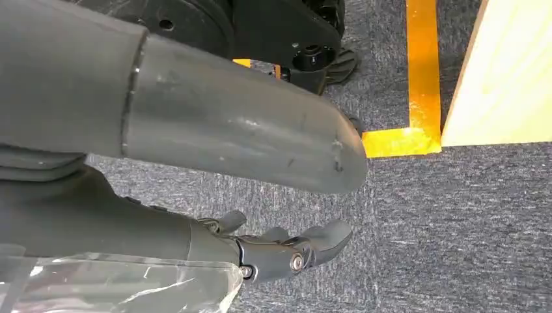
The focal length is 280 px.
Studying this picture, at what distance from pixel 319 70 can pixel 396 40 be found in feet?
1.397

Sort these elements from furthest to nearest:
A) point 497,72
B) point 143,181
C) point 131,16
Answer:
point 143,181, point 497,72, point 131,16

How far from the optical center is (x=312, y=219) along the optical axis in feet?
2.190

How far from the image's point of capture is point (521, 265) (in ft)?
1.612

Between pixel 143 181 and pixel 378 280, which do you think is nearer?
pixel 378 280

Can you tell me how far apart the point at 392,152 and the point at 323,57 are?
366mm

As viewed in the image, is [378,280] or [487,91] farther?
[378,280]

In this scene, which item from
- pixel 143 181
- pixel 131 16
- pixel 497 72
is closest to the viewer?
pixel 131 16

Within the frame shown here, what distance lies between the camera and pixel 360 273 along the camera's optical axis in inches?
23.53

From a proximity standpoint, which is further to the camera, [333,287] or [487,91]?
[333,287]

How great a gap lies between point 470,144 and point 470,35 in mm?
243

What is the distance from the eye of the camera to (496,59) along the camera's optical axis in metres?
0.289

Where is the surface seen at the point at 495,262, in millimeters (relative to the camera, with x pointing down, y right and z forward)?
(189, 399, 507)

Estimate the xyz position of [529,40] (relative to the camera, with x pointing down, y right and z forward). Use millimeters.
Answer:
(-110, 235, 259)

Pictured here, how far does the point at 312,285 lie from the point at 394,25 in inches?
25.44

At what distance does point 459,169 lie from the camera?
56.2 cm

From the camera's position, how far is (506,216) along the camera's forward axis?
1.686ft

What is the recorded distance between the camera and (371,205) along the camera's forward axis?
24.40 inches

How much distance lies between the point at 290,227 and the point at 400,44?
0.511m

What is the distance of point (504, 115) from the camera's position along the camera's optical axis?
1.376 ft

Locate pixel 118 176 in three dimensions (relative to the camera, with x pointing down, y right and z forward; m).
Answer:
(0.063, -0.560, 0.991)

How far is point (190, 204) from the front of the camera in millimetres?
828

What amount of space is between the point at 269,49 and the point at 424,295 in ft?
1.765
